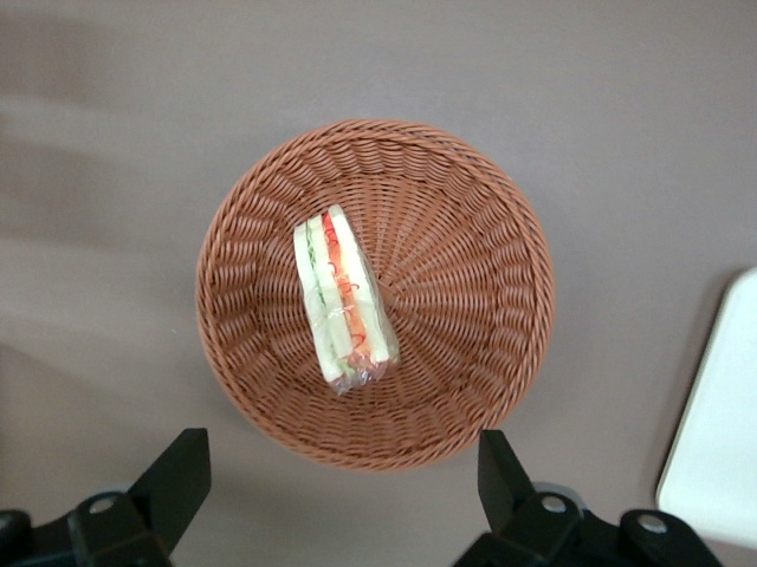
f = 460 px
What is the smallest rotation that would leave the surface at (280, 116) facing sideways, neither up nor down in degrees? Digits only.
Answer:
90
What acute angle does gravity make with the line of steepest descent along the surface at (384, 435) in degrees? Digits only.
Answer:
34
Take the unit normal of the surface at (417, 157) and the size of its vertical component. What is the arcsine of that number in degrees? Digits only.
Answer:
26
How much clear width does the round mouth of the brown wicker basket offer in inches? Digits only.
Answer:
10.7
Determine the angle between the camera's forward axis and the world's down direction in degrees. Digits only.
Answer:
8
